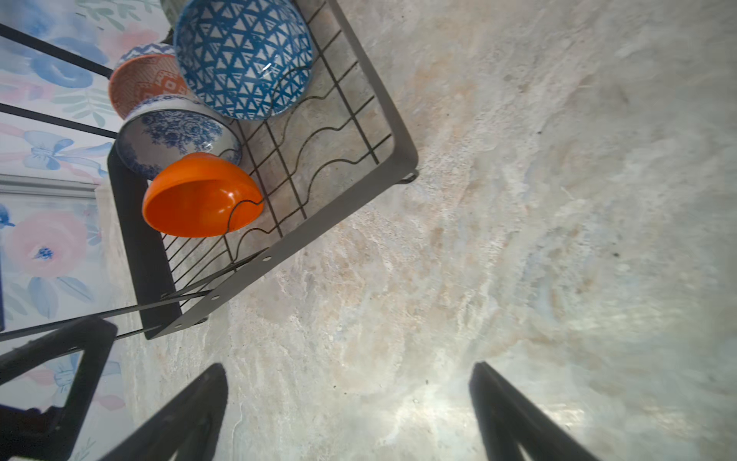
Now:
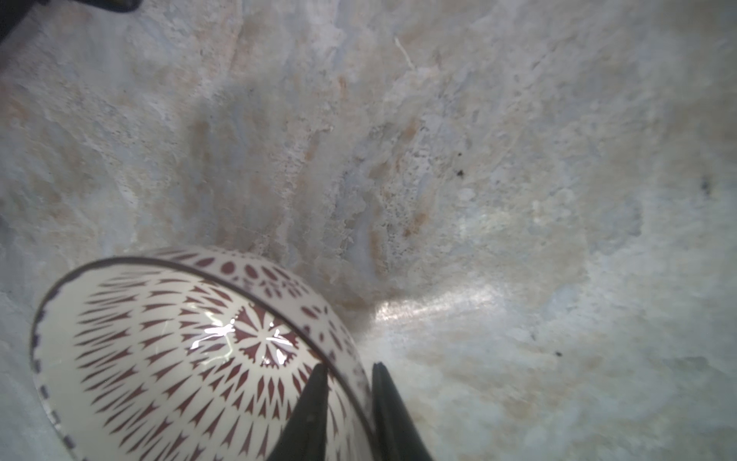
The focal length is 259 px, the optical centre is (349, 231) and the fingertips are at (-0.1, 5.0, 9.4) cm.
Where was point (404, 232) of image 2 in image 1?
[576, 290]
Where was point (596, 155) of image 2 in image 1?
[727, 244]
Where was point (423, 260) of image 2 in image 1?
[594, 310]
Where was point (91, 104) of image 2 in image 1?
[378, 221]
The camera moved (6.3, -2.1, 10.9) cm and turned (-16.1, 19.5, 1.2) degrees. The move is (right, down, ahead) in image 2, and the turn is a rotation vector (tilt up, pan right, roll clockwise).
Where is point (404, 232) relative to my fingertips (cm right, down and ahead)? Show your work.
Match in image 1: (576, 290)
Lens distortion: small
With the camera's turn undone = (576, 290) rotated by (16.1, -19.5, -1.2) degrees = (450, 209)
Shift in x = 450 - 404 = 46 px
Pixels from centre = 450 - 349 = 101 px
Depth = (focal length · move right - pixels from centre · move ahead) / shift = (259 · 6.3 - 101 · 10.9) / 46 = (1631.7 - 1100.9) / 46 = 530.8 / 46 = 11.5 cm
Right of the camera = (x - centre x) · depth / focal length = (404 - 349) · 11.5 / 259 = 2.4 cm
Down from the camera = (y - centre y) · depth / focal length = (232 - 231) · 11.5 / 259 = 0.0 cm
Offset = (right, down, depth) - fingertips = (2.4, 0.0, 11.5) - (-0.1, 5.0, 9.4) = (2.5, -5.0, 2.1) cm
Between the fingers? no
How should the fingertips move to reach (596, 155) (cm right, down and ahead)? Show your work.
Match in image 1: (727, 244)
Lens distortion: small
With the camera's turn undone = (727, 244) rotated by (16.1, -19.5, -1.2) degrees = (543, 172)
Shift in x = 543 - 596 = -53 px
Pixels from centre = 543 - 349 = 194 px
Depth = (focal length · move right - pixels from centre · move ahead) / shift = (259 · 6.3 - 194 · 10.9) / (-53) = (1631.7 - 2114.6) / (-53) = -482.9 / (-53) = 9.1 cm
Right of the camera ≈ 8.7 cm
Down from the camera ≈ -2.5 cm
Offset = (right, down, depth) - fingertips = (8.7, -2.5, 9.1) - (-0.1, 5.0, 9.4) = (8.8, -7.5, -0.3) cm
Between the fingers? no
